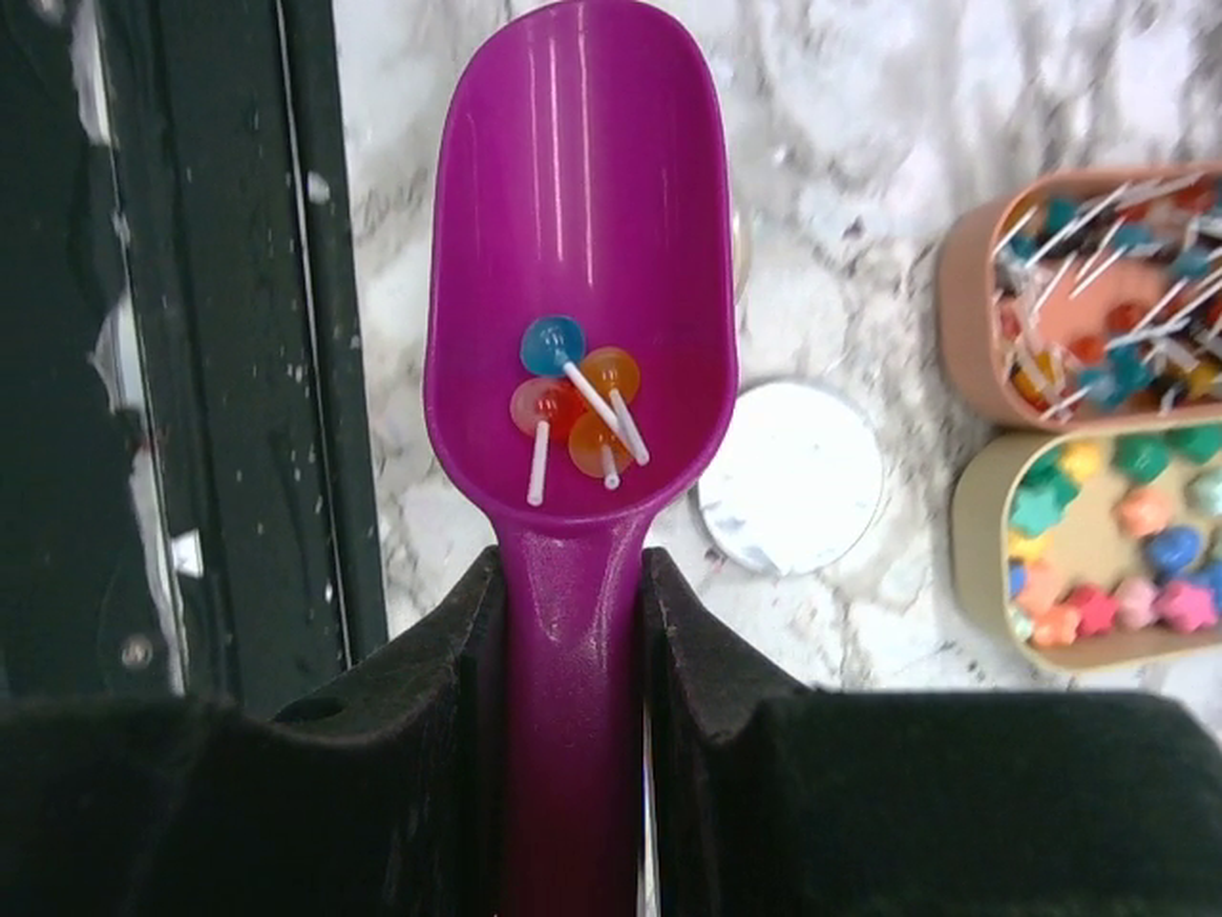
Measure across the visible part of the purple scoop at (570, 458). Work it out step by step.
Actual size ≈ 4.6 cm
Edge pixels: (440, 458), (709, 458)
Size in pixels = 709 − 440 = 269 px
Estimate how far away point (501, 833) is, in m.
0.104
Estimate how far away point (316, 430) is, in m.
0.296
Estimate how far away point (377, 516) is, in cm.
30.2
